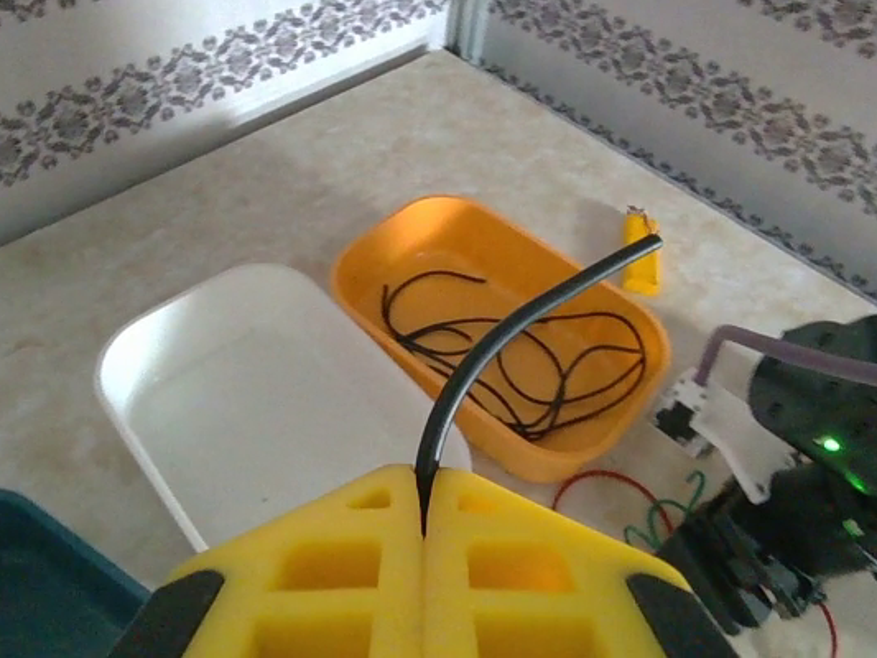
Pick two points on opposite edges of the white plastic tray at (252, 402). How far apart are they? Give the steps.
Real size: about 16.5 cm
Edges: (135, 458), (371, 340)
Apparent size = sqrt((371 - 135)^2 + (458 - 340)^2) = 264 px
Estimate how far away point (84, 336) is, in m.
0.51
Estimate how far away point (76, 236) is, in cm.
57.7
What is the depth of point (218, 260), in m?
0.57
